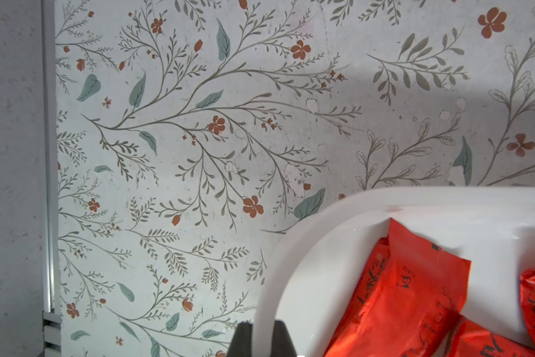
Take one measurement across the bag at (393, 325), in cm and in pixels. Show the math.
Actual size ≈ 5.2 cm
Edges: (349, 304), (438, 346)
Size in the image = √((438 - 349)² + (346 - 304)²) = 98 px
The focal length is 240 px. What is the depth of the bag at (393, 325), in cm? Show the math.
Depth = focal length · actual size / size in the image = 240 · 5.2 / 98 = 12.7 cm
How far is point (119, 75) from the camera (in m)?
0.244
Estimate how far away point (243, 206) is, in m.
0.218
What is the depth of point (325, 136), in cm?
19.5
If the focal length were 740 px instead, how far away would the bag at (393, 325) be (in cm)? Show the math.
Depth = focal length · actual size / size in the image = 740 · 5.2 / 98 = 39.3 cm
